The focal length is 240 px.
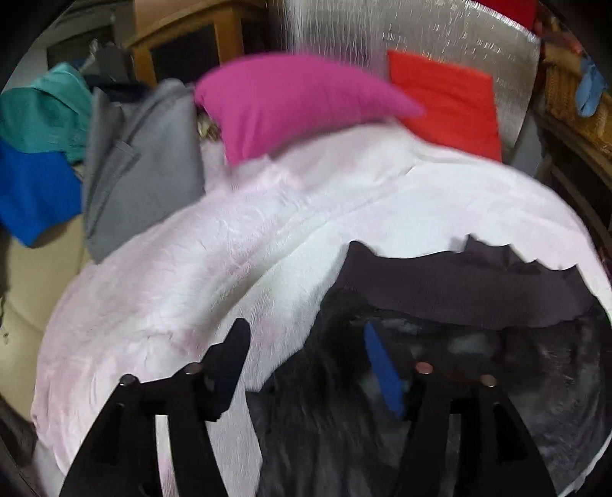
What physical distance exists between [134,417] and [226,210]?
0.33 m

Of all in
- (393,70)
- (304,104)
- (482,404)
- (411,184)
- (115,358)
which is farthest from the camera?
(393,70)

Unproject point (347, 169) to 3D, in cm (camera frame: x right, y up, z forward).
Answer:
(7.4, 16.6, 39.6)

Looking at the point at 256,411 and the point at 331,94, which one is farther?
the point at 331,94

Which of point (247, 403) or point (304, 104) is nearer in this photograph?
point (247, 403)

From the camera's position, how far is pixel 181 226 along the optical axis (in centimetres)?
32.3

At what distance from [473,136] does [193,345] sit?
835 millimetres

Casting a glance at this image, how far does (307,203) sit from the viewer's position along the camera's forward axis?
0.34 m

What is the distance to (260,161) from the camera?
40.7 cm

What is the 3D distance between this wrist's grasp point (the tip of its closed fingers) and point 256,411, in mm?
87

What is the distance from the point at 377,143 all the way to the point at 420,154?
122mm

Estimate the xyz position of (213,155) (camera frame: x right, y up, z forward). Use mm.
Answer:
(-181, 206, 401)

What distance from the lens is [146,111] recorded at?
35.1 centimetres

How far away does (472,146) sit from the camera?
1.686ft

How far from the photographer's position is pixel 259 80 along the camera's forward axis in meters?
0.29

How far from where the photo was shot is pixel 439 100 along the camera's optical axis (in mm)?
509

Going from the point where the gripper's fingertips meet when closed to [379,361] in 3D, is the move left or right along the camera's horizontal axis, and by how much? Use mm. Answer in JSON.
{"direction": "right", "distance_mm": 31}

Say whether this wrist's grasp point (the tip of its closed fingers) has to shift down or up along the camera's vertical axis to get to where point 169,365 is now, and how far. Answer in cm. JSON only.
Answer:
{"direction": "down", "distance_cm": 6.7}

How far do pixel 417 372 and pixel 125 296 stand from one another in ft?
1.08

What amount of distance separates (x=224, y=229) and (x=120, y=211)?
22.0 cm

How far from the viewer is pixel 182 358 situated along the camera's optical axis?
0.625ft

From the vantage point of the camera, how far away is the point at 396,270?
219 millimetres

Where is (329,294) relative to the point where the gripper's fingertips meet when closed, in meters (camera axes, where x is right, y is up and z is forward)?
(0.020, 0.007, 0.065)

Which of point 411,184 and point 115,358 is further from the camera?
point 411,184

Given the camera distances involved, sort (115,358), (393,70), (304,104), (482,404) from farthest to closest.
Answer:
1. (393,70)
2. (304,104)
3. (115,358)
4. (482,404)

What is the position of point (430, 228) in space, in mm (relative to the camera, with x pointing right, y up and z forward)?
(174, 46, 295)

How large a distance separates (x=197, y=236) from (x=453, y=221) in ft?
1.24
